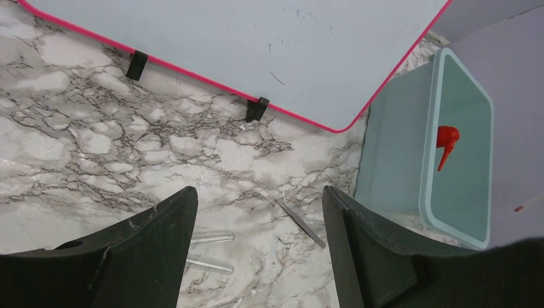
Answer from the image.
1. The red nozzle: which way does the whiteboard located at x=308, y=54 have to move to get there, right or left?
right
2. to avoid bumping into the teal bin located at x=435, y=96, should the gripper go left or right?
left
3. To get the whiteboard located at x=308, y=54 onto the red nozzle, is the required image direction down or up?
down
